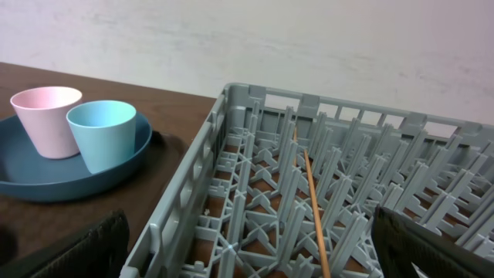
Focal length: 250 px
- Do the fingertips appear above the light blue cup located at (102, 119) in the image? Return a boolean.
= false
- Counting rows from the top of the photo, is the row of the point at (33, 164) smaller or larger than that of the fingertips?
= smaller
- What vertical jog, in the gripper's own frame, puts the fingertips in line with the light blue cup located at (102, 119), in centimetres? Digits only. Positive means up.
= -4.6
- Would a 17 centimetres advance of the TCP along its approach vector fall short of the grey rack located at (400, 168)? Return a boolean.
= true
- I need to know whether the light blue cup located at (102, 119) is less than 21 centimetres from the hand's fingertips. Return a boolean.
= false
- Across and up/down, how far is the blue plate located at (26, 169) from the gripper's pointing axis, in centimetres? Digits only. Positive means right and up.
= (-28.5, -10.0)
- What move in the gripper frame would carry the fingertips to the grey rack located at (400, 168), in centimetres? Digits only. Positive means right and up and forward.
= (26.6, -15.5, 29.8)
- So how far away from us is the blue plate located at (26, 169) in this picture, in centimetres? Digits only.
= 32.3
